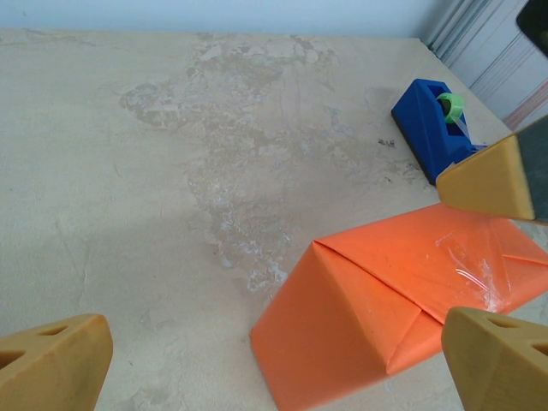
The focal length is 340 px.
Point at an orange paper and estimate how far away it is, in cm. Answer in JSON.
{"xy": [358, 312], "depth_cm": 15.0}
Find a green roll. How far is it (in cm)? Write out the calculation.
Position in the image: (451, 102)
Opposite edges: (448, 93), (457, 120)
Size in the image = sqrt((457 - 448)**2 + (120 - 93)**2) = 28 px
Physical size ~ 4.1 cm
Distance = focal length * physical size / size in the image = 340 * 4.1 / 28 = 49.8 cm
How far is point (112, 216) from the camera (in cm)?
30.5
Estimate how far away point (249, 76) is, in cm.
48.3
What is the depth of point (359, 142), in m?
0.470
